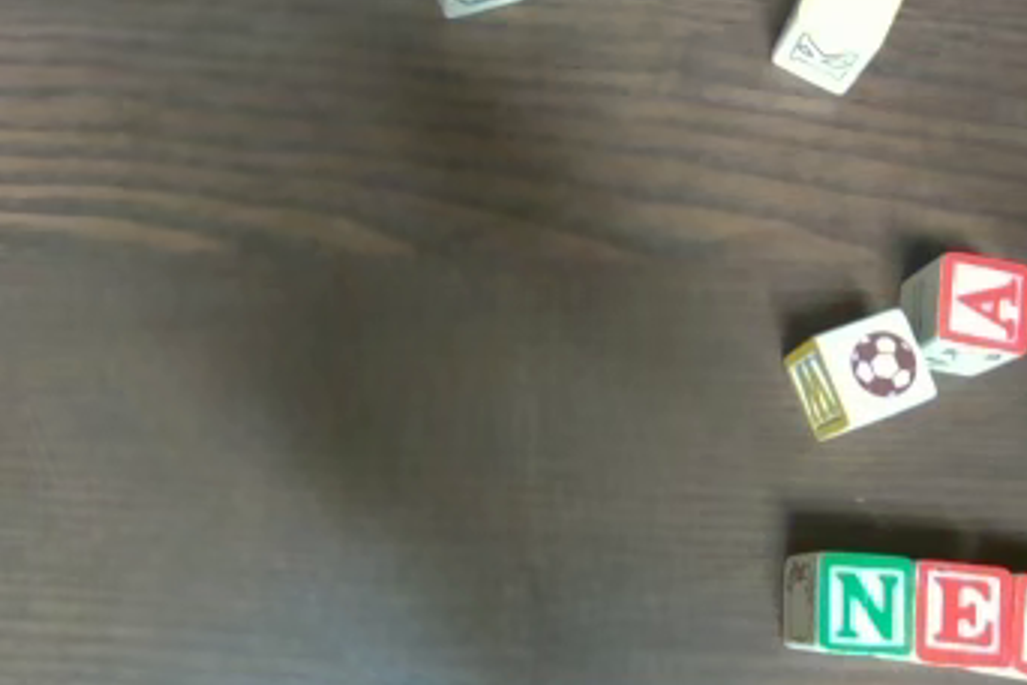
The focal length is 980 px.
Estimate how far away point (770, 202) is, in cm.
33.9
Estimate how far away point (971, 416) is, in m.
0.331
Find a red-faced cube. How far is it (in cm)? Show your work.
Pixel: (971, 292)
Edge pixels: (966, 253), (966, 374)
Apparent size = 374 - 253 = 121 px
Real size ≈ 3.9 cm
Depth = focal length · real size / apparent size = 980 · 3.9 / 121 = 31.6 cm
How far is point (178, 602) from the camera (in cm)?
30.3
